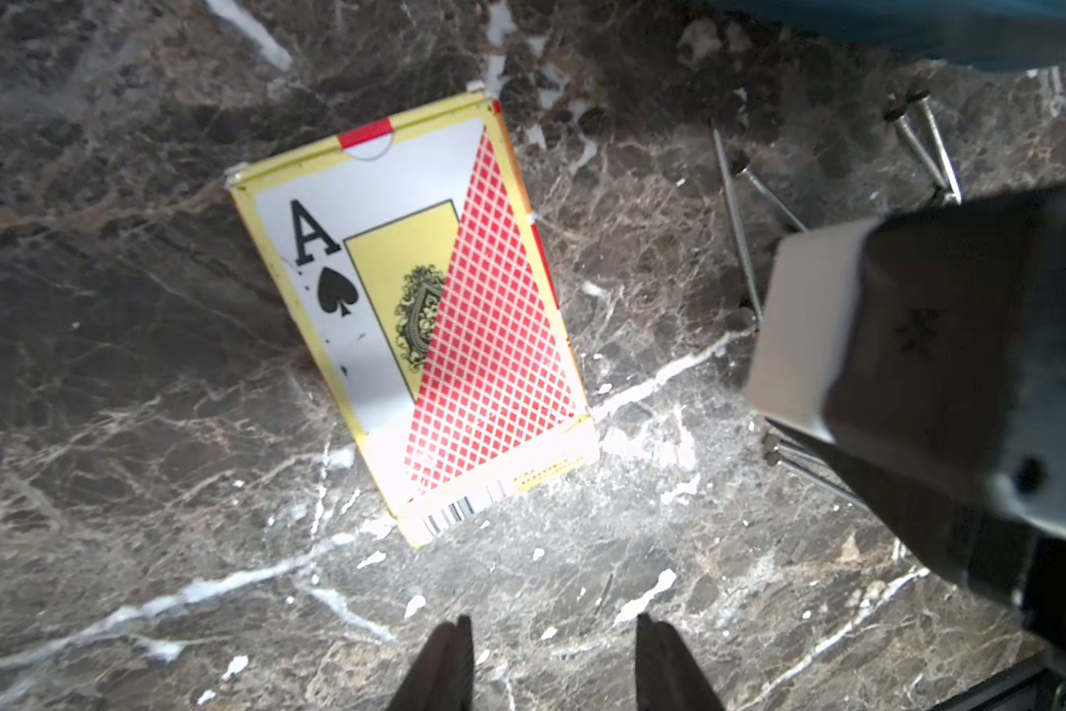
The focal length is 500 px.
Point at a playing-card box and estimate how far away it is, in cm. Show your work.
Location: (389, 220)
Edges: (355, 129), (527, 487)
Apparent span = sqrt((527 - 355)^2 + (487 - 129)^2) = 397 px
Real span: about 10.2 cm
Depth = focal length * real span / apparent span = 500 * 10.2 / 397 = 12.8 cm
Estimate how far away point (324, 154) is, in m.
0.116
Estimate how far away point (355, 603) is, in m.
0.164
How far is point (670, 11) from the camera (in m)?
0.157
